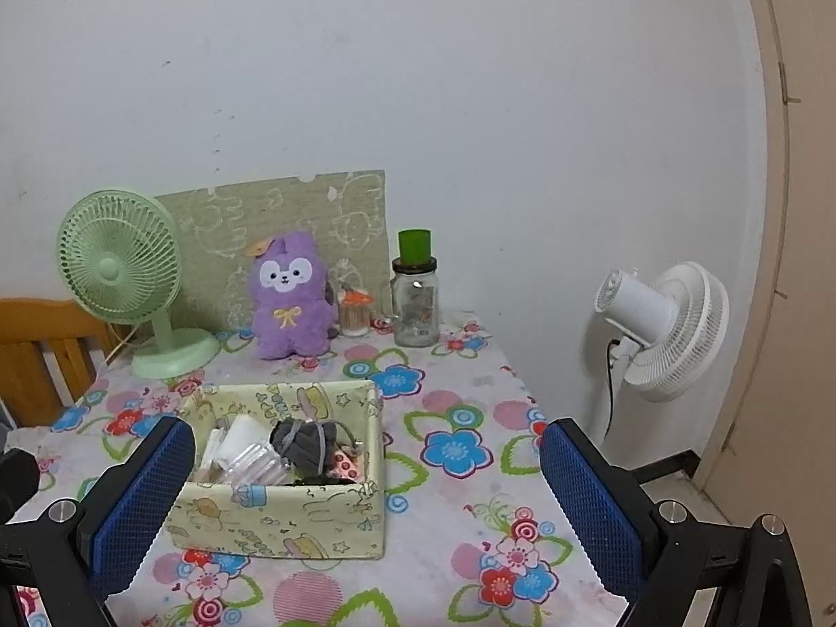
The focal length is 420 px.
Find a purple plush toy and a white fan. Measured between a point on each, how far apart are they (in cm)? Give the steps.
Purple plush toy: pixel (288, 276), depth ~ 68.7 cm
White fan: pixel (672, 325), depth ~ 62.6 cm
Offset across the image ~ 70.6 cm
Depth offset = 68.7 - 62.6 = 6.1 cm
Distance = sqrt(offset across the image**2 + depth offset**2) = sqrt(70.6**2 + 6.1**2) = 70.9 cm
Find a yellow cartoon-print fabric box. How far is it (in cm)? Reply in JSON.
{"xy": [258, 521], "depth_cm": 29.0}
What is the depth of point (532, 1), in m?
0.60
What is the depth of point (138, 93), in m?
0.64
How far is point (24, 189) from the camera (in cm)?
66.7
